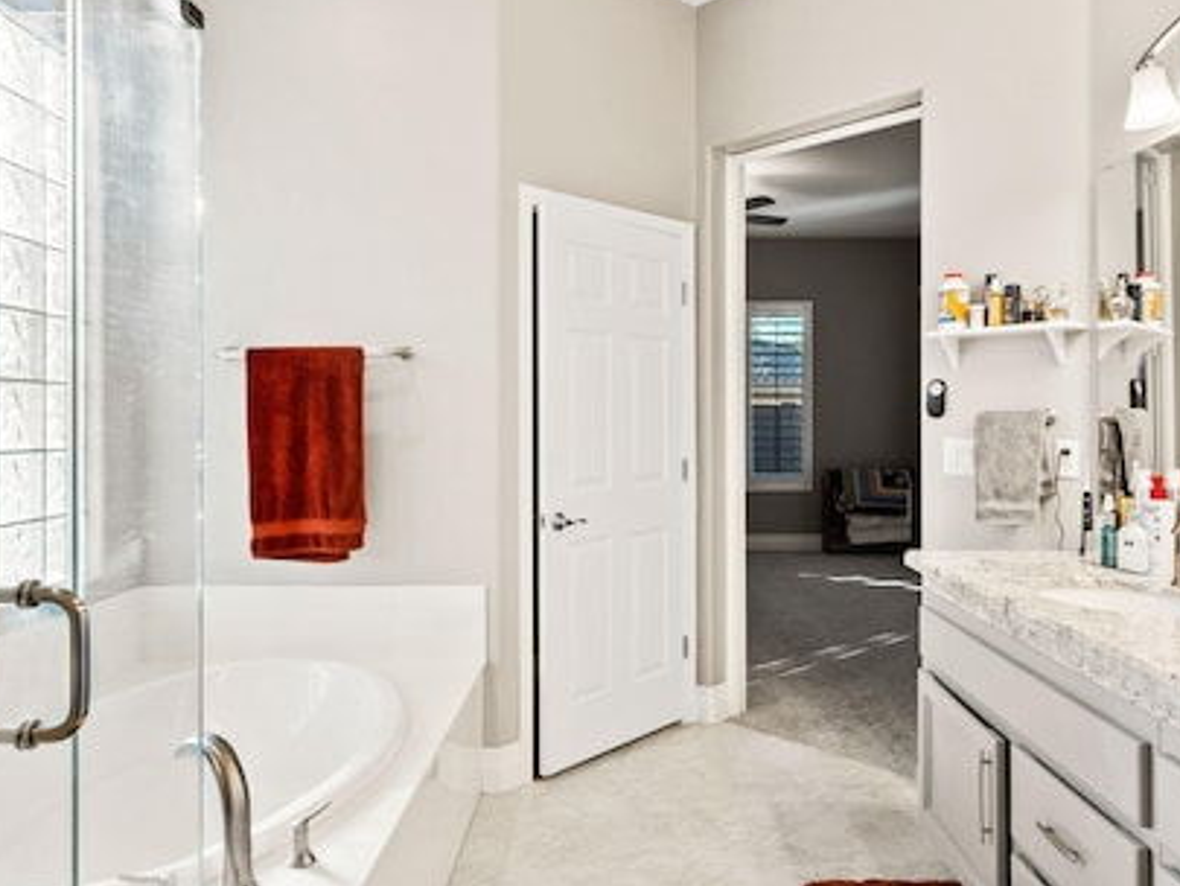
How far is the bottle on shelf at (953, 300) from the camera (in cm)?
283.6
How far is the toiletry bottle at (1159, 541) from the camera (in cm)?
205.7
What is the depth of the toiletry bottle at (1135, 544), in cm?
215.2
